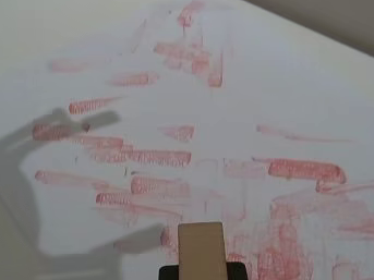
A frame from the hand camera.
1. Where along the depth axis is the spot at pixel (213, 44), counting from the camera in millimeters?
304
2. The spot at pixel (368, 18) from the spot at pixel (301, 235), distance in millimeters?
167
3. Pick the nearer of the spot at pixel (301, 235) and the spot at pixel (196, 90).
spot at pixel (301, 235)
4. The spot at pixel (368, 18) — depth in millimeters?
294
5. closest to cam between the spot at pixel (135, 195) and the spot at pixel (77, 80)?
spot at pixel (135, 195)
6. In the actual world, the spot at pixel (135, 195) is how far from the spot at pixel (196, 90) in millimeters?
85
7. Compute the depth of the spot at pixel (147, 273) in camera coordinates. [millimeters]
202
